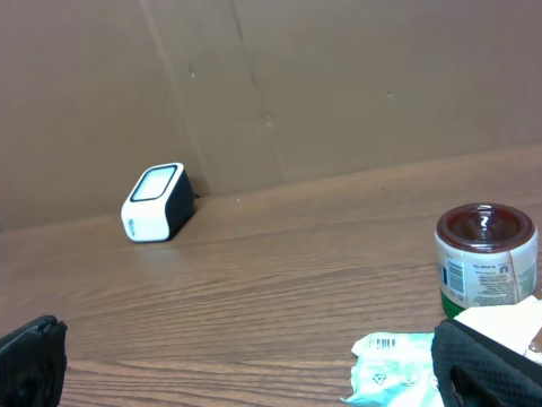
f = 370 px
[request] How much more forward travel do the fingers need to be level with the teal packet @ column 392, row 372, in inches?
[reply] About 4.0 in.
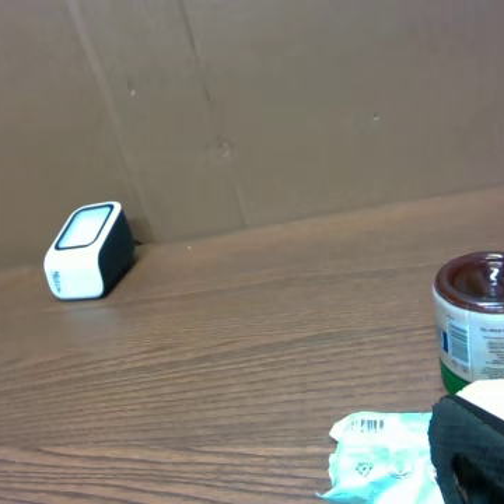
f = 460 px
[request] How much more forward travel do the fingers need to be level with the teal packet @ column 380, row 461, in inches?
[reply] About 4.0 in.
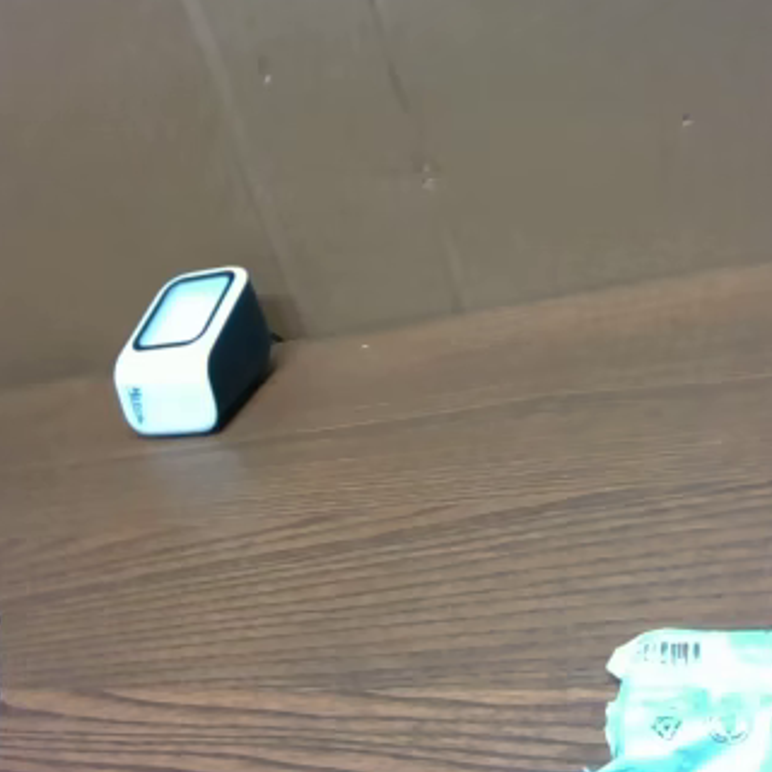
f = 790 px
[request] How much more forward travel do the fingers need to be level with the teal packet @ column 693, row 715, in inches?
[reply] About 4.0 in.
